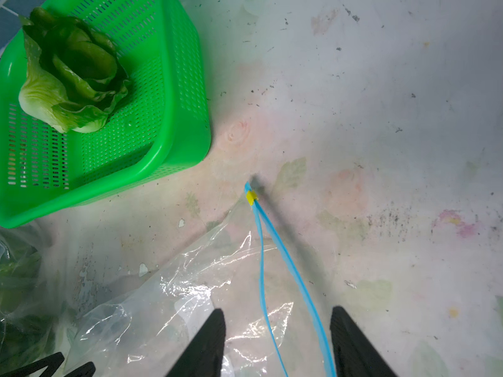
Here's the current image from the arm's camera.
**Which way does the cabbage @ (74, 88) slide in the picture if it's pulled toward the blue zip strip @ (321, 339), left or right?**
Right

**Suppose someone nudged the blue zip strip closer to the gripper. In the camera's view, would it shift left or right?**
Left

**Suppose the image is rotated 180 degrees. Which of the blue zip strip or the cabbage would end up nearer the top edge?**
The blue zip strip

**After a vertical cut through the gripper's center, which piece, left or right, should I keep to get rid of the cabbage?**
Right

